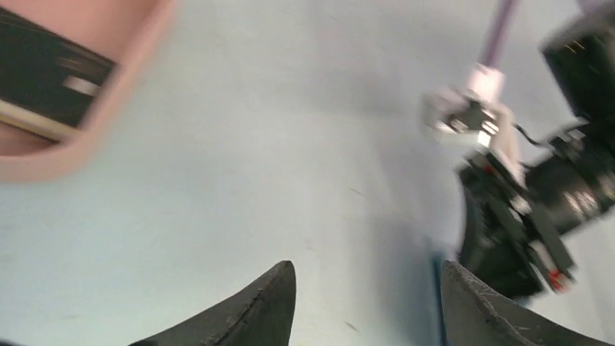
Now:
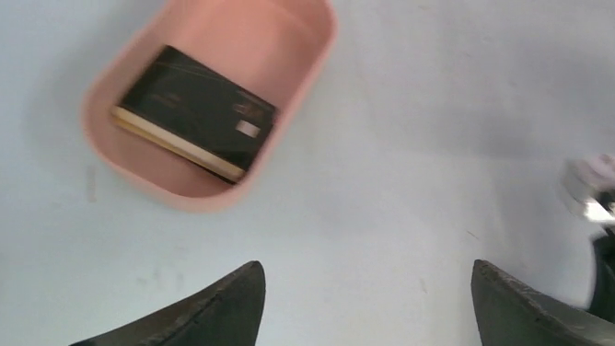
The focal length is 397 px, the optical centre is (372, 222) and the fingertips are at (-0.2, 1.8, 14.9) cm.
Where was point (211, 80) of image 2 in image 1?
[26, 31]
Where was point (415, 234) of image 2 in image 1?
[295, 193]
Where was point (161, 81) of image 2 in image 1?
out of view
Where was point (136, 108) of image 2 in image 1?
out of view
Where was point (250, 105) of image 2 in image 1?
[83, 60]
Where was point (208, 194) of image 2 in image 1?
[29, 158]
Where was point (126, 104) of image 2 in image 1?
out of view
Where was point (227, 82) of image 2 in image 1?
[49, 33]
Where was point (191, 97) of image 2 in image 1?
[1, 50]
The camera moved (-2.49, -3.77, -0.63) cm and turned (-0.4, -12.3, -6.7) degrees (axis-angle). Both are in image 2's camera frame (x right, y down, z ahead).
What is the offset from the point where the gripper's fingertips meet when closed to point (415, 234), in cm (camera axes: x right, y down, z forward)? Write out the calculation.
In image 1: (295, 193)
Lens distortion: small
Corrected for the turn = (295, 193) rotated by (0.4, 12.3, 6.7) degrees = (385, 187)
Parallax in y = 187 - 234 = -47 px
Pixels from centre = 187 - 222 = -35 px
Depth = (focal length · move down - pixels from centre · move ahead) / parallax = (397 · (-3.77) - (-35) · (-0.63)) / (-47) = (-1496.69 - 22.05) / (-47) = -1518.74 / (-47) = 32.3 cm
Right of the camera = (x - centre x) · depth / focal length = (415 - 372) · 32.3 / 397 = 3.5 cm
Down from the camera = (y - centre y) · depth / focal length = (234 - 222) · 32.3 / 397 = 1.0 cm
From the fingertips = (right, down, depth) - fingertips = (3.5, 1.0, 32.3) - (-0.2, 1.8, 14.9) = (3.7, -0.8, 17.4) cm
Between the fingers? no
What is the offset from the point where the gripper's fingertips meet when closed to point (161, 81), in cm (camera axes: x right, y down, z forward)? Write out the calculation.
In image 1: out of view, so can't triangulate
Estimated depth ≈ 26.4 cm
Right of the camera ≈ -14.2 cm
Down from the camera ≈ -9.5 cm
From the fingertips = (right, down, depth) - fingertips = (-14.2, -9.5, 26.4) - (-0.2, 1.8, 14.9) = (-14.0, -11.3, 11.5) cm
Between the fingers? no
